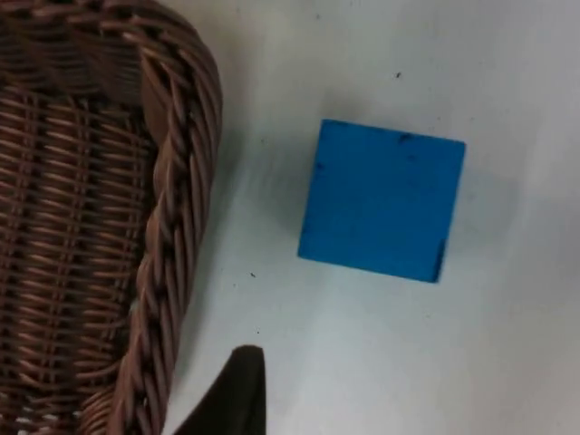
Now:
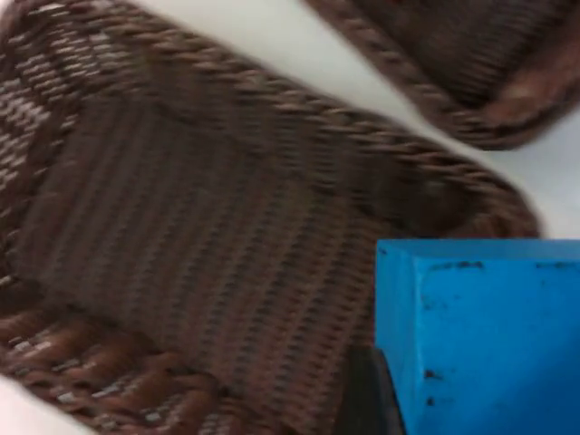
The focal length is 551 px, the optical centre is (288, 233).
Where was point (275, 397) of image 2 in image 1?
[16, 350]
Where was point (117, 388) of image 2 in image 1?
out of view
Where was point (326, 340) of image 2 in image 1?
[56, 267]
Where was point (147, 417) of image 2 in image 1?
out of view
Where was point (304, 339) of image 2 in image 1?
[30, 273]
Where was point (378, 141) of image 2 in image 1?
out of view
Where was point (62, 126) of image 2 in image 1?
out of view
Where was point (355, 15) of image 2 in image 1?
out of view
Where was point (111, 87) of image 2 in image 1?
out of view
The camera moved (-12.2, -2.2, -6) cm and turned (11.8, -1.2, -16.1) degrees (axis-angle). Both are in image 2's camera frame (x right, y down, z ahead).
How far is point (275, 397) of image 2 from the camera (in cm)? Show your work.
In image 1: (16, 350)
Lens distortion: small
Without the rotation = (16, 350) rotated by (-11.8, 1.2, 16.1) degrees = (-22, 388)
Parallax in x = -22 - 275 = -297 px
Pixels from centre = -22 - 288 = -310 px
Depth = (focal length * move right - pixels from centre * move ahead) / parallax = (551 * (-12.2) - (-310) * (-6)) / (-297) = (-6722.2 - 1860) / (-297) = -8582.2 / (-297) = 28.9 cm
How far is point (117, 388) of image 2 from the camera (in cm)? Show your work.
In image 1: out of view, so can't triangulate
Estimated depth ~ 26.4 cm
